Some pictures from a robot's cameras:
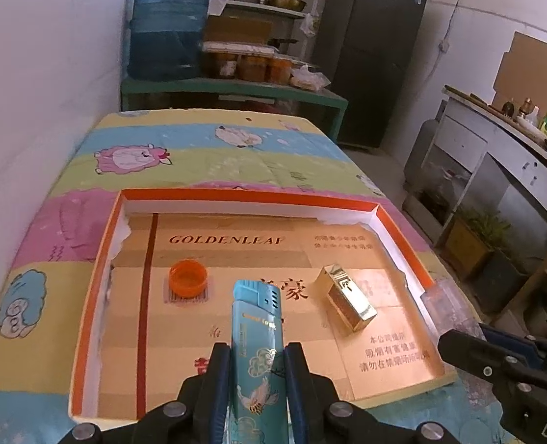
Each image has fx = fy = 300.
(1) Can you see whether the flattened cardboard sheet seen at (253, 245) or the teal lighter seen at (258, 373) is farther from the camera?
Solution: The flattened cardboard sheet
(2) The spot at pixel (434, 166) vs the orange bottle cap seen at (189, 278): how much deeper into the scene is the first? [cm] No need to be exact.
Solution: 120cm
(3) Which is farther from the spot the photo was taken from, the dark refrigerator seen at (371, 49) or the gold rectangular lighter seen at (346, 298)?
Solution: The dark refrigerator
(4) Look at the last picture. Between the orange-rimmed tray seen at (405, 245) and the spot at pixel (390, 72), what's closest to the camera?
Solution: The orange-rimmed tray seen at (405, 245)
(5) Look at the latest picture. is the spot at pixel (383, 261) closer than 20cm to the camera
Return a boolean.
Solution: False
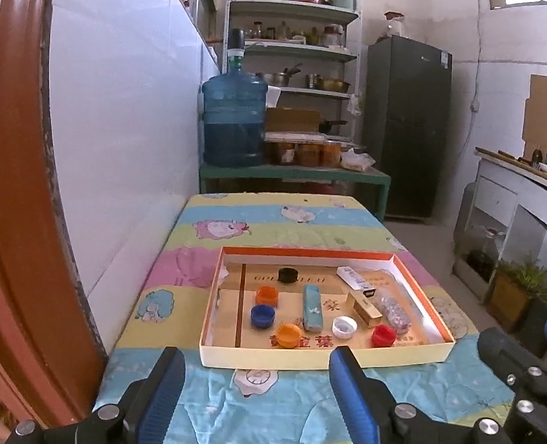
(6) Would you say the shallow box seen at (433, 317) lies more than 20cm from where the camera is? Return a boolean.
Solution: True
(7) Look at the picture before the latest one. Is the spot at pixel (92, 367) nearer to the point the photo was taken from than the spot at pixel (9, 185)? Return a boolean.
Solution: True
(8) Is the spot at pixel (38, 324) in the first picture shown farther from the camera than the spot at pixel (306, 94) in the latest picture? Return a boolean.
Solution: False
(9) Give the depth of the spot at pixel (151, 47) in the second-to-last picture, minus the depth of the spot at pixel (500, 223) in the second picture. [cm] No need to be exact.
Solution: -43cm
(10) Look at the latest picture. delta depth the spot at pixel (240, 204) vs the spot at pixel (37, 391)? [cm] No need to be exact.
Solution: 61cm
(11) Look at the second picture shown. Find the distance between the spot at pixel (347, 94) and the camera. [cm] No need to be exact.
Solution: 211cm
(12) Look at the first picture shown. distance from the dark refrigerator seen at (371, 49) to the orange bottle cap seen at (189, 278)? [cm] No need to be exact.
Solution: 214cm
